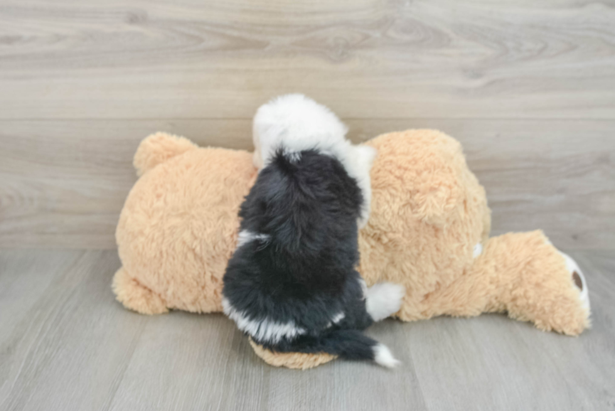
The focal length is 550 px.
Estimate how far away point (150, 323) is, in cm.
63.1
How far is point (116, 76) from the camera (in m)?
0.664
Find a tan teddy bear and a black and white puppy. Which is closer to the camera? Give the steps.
Tan teddy bear: at (391, 239), depth ≈ 58.0 cm
Black and white puppy: at (305, 243), depth ≈ 51.2 cm
Comparison: 51.2 < 58.0
Answer: black and white puppy
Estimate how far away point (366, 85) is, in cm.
66.2
